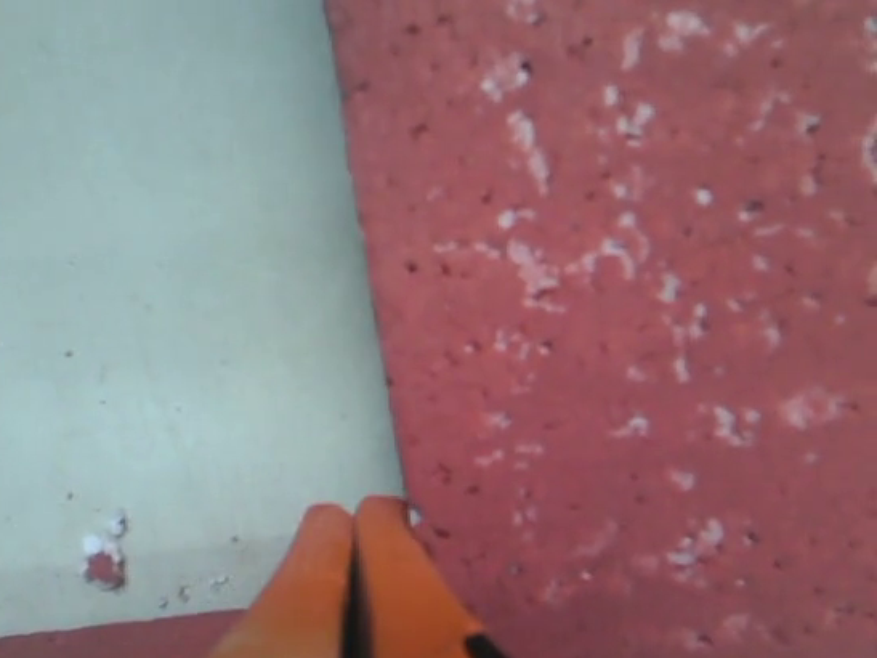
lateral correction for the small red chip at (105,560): left
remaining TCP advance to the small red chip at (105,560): 3 centimetres
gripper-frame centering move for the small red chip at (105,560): left by 5 centimetres / down by 2 centimetres
